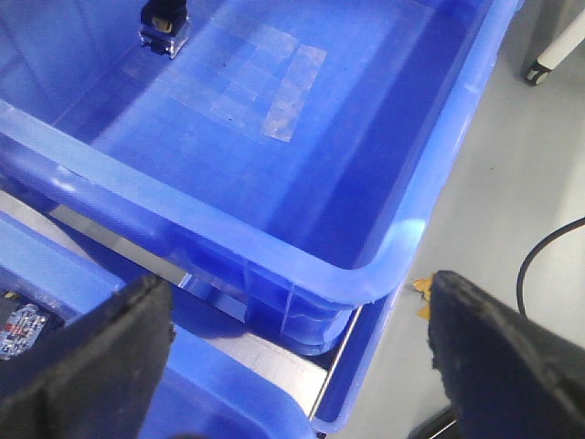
The estimated depth of the pale grey floor at x=512, y=183 from the camera is 128 cm.
The estimated depth of the spot at x=24, y=305 from the camera is 31 cm.
Going straight from the spot at x=43, y=400 to the pale grey floor at x=512, y=183 covers 139 cm.
Of the two, the spot at x=256, y=213 and the spot at x=535, y=419, the one nearest the camera is the spot at x=535, y=419.
Along the camera's viewing axis, the spot at x=570, y=310 is 111 cm out.
The camera's distance to the spot at x=43, y=400 comes out to 6 cm.
The distance separating the spot at x=404, y=339 and the spot at x=24, y=305 is roughly 95 cm.
The actual distance between the spot at x=535, y=419 and the spot at x=26, y=376 is close to 8 cm.
